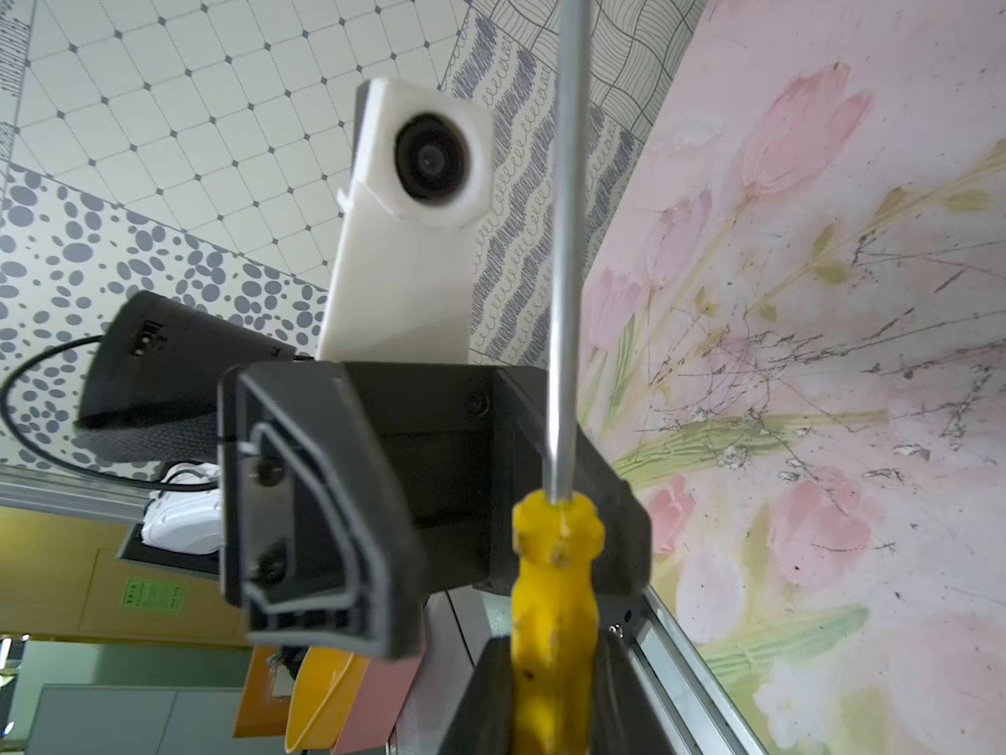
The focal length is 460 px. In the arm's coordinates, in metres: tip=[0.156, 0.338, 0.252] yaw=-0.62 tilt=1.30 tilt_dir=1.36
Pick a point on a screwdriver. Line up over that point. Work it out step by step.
Screwdriver: at (555, 516)
Spot straight below the gripper: (986, 709)
Gap right in the image ≈ 0.026 m, after correcting for the viewing angle (in raw pixels, the point is left of the landing spot)
Gap up in the image ≈ 0.016 m
Image right, in the arm's axes = (cos(yaw), sin(yaw)) = (cos(-0.62), sin(-0.62)) = (0.814, -0.581)
Image up, in the arm's axes = (-sin(yaw), cos(yaw)) = (0.581, 0.814)
Move = gap right × image right + gap up × image up = 0.026 × (0.814, -0.581) + 0.016 × (0.581, 0.814) = (0.030, -0.002) m
Goal = tip + move = (0.156, 0.338) + (0.030, -0.002) = (0.186, 0.336) m
Distance to move = √(0.030² + (-0.002)²) = 0.030 m
Lined up before the move (within 0.02 m)? 0.030 ≥ 0.02, so no
